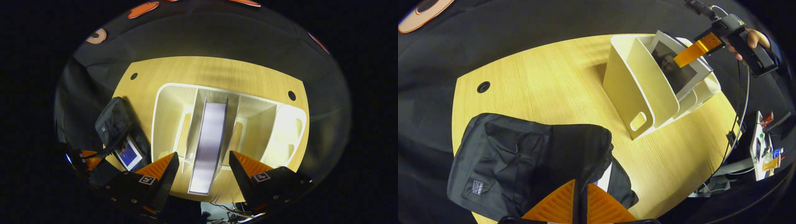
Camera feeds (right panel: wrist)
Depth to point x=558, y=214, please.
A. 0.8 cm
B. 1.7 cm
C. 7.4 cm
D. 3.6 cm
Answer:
C
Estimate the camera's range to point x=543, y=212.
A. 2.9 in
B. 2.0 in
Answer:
A
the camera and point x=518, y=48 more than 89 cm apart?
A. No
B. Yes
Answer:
A
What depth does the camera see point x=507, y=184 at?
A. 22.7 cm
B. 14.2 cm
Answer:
A
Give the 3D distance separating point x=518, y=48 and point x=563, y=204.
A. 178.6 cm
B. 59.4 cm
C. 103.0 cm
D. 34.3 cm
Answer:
B
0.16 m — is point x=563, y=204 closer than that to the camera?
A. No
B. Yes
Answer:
B
